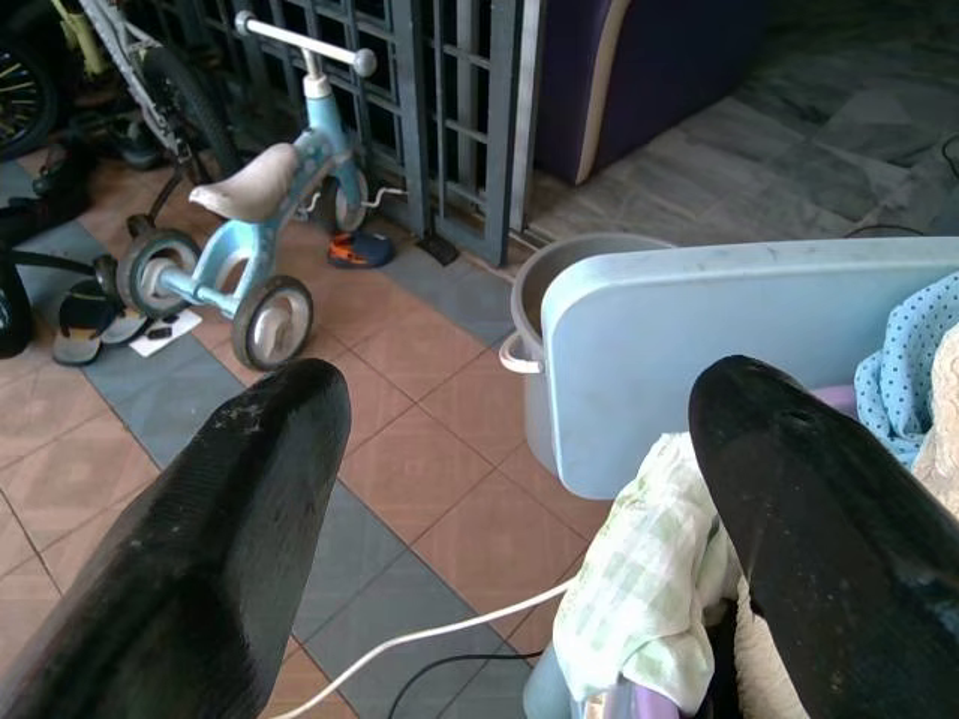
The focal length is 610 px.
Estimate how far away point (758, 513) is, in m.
0.079
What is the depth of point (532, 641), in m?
0.808
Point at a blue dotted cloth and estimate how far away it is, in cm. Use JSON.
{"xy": [893, 378], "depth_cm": 30.3}
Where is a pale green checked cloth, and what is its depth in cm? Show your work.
Pixel: (661, 565)
Edge pixels: (588, 553), (734, 598)
Apparent size = √((734 − 588)² + (598 − 553)²) = 153 px
Actual size ≈ 6.9 cm
Distance = focal length × actual size / apparent size = 610 × 6.9 / 153 = 27.5 cm
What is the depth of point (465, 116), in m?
1.110
